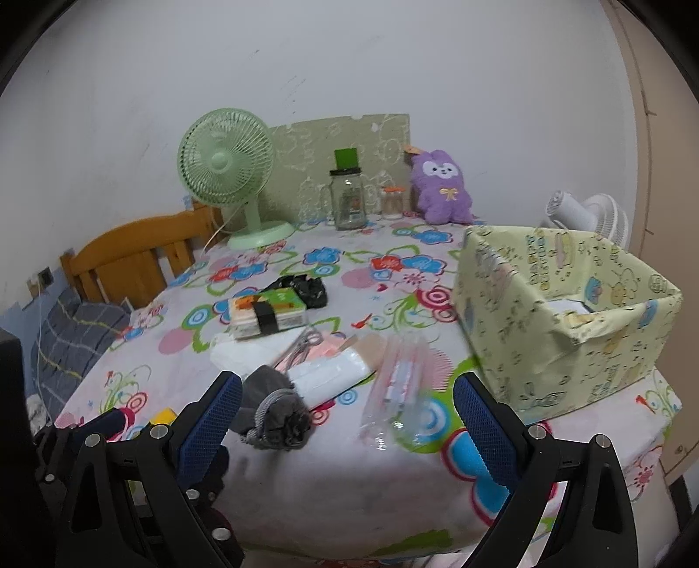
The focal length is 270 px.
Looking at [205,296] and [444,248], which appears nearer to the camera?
[205,296]

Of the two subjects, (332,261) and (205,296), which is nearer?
(205,296)

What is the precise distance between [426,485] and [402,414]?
53 mm

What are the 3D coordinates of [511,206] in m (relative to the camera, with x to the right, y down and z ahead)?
(0.511, -0.291, 0.688)

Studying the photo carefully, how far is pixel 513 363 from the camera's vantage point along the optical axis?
142 millimetres

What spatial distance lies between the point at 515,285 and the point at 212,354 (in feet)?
0.83

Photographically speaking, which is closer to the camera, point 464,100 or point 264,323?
point 264,323

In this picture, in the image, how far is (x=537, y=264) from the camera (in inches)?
9.11

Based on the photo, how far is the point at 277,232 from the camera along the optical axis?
60.7 centimetres

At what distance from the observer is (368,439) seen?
0.549 feet

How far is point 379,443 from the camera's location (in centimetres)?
16.4

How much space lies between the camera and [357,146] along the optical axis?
0.63 m

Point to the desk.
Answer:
(350, 490)

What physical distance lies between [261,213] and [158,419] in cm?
66.1

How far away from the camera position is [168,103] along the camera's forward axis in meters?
0.51

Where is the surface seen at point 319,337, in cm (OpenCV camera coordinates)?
(-2.6, 3.6, 25.3)

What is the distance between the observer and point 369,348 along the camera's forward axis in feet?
0.75

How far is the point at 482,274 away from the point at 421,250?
0.27 m
